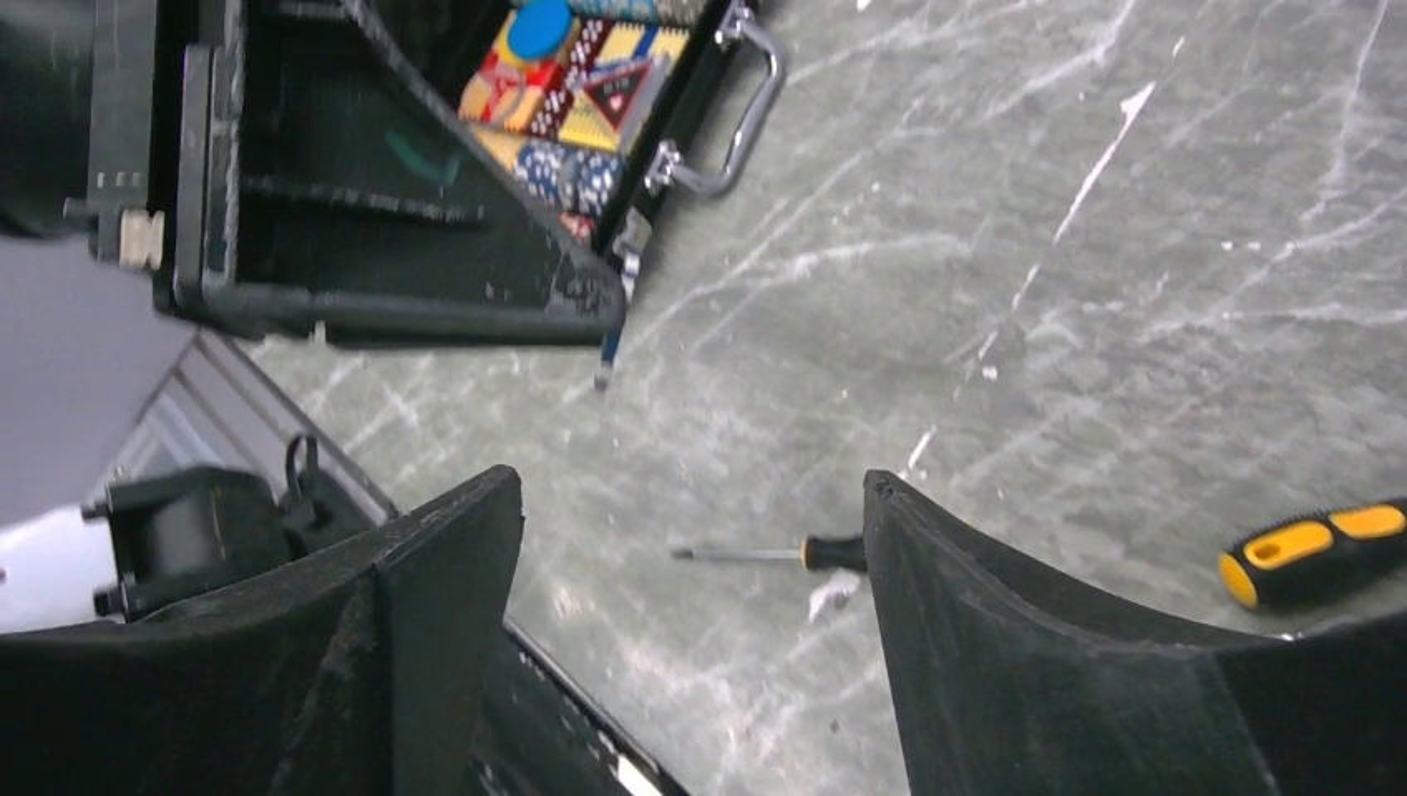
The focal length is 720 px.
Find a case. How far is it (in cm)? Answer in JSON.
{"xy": [364, 208], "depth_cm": 15.2}
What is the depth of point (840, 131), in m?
0.431
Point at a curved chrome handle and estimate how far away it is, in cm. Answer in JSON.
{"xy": [715, 186], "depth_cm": 43.9}
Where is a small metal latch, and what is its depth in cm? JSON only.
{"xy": [143, 228], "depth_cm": 13.1}
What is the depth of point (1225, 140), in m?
0.350
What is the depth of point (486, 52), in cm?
52.3
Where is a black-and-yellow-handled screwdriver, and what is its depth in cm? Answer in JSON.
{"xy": [1311, 556], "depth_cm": 26.7}
